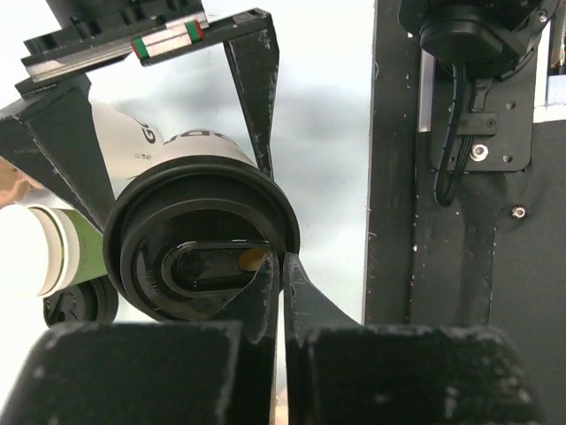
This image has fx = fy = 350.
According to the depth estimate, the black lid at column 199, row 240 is 14.3 centimetres from the camera.
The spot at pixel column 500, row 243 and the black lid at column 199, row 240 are 24.2 centimetres apart.
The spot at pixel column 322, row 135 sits 32.9 centimetres from the camera.
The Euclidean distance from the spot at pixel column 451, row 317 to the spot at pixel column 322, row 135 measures 19.6 centimetres.
